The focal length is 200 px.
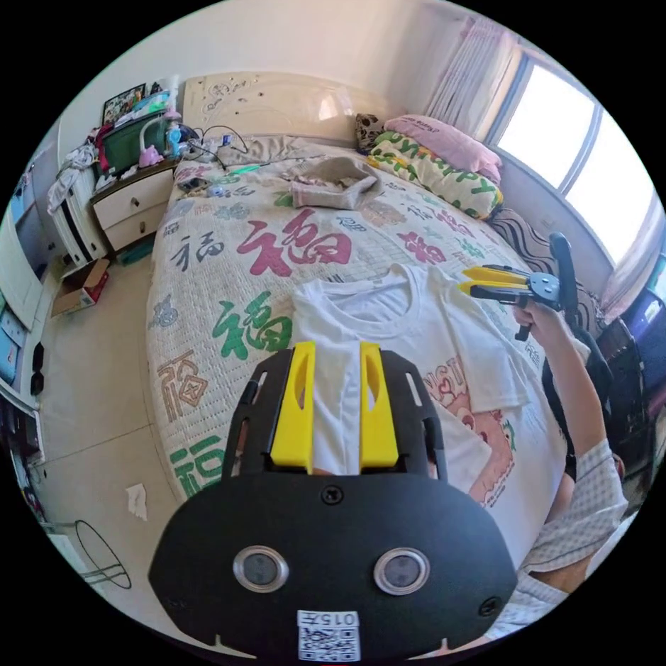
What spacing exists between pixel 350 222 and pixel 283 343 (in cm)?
40.5

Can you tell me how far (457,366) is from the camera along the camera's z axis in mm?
316

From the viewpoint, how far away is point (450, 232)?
2.148 ft

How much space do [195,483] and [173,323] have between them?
248 millimetres

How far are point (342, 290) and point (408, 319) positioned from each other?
5.24 inches

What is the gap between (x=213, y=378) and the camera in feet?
0.782

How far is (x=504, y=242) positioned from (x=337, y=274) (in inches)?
56.74

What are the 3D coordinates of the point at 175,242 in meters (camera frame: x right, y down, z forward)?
(-0.391, -0.224, 0.372)

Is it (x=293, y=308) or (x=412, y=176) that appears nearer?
(x=293, y=308)

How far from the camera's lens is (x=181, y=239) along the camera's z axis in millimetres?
378

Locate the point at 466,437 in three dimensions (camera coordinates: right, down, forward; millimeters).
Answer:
(216, 170, 250)

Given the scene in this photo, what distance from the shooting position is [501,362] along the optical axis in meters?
0.351

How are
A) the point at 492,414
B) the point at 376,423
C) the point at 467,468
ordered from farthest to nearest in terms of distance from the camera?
the point at 492,414, the point at 467,468, the point at 376,423

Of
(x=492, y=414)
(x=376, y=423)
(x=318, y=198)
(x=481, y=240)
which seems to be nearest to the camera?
(x=376, y=423)

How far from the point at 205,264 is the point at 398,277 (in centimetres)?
41.1

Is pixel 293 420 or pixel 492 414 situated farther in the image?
pixel 492 414

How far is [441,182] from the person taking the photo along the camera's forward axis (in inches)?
40.03

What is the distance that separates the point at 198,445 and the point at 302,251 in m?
0.391

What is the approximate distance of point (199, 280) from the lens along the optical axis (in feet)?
1.058

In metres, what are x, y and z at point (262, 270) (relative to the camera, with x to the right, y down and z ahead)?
(-0.135, -0.119, 0.357)

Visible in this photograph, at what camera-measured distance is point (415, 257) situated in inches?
19.00

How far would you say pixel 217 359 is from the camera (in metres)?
0.253

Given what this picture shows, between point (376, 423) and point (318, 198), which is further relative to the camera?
point (318, 198)
